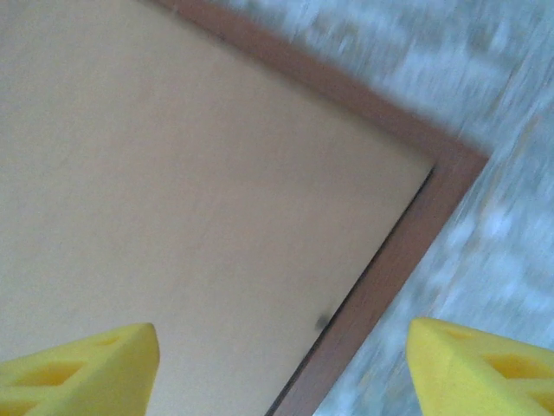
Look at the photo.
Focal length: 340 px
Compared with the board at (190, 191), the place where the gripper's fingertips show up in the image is lower.
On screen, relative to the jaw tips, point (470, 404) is lower.
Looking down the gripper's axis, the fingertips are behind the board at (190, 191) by 10.2 cm.
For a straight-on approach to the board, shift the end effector 4.8 cm to the left and 0.2 cm up.
